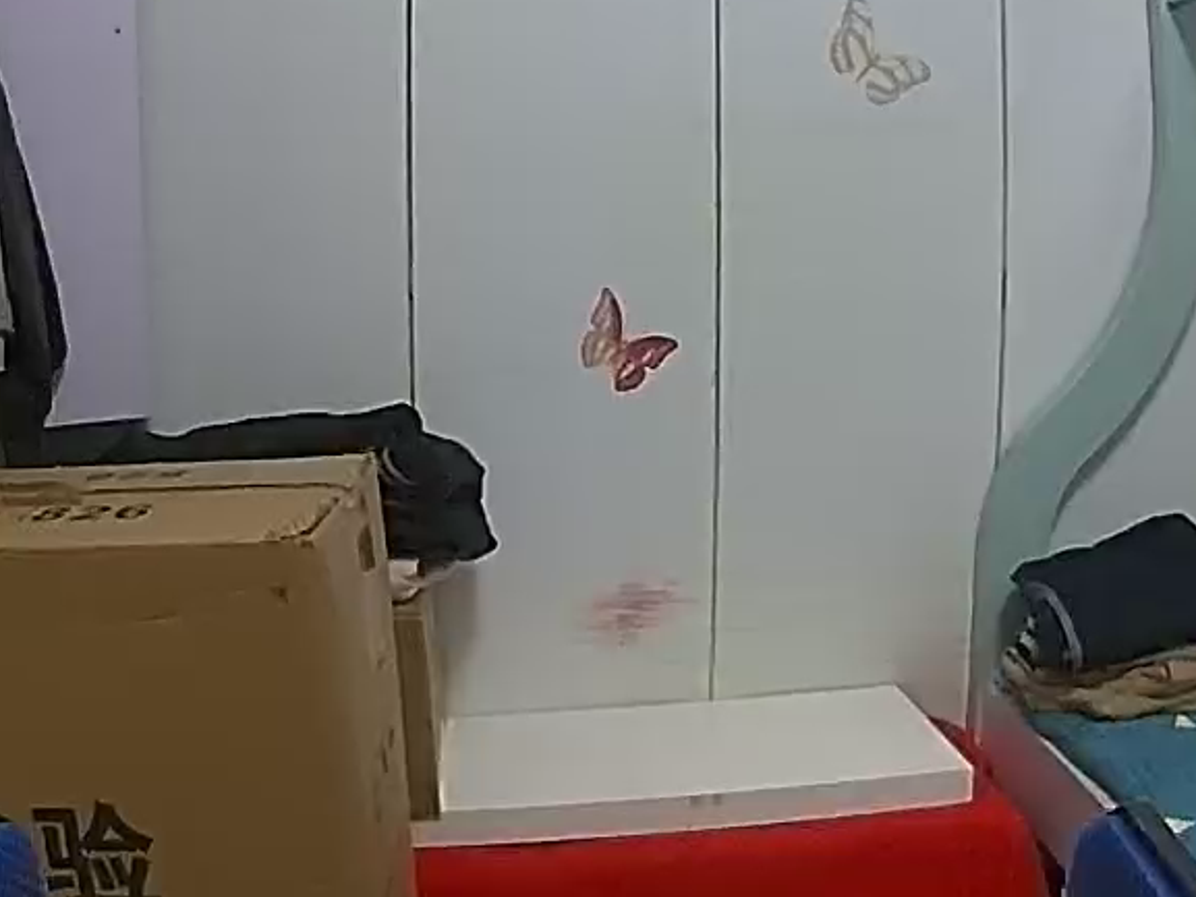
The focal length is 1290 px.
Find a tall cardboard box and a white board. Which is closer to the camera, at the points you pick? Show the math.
Tall cardboard box: pixel (150, 668), depth ≈ 96.1 cm
White board: pixel (564, 125), depth ≈ 163.3 cm
Compare the depths: 96.1 < 163.3
Answer: tall cardboard box
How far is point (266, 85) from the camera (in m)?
1.599
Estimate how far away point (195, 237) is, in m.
1.627
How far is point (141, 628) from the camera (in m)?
0.953
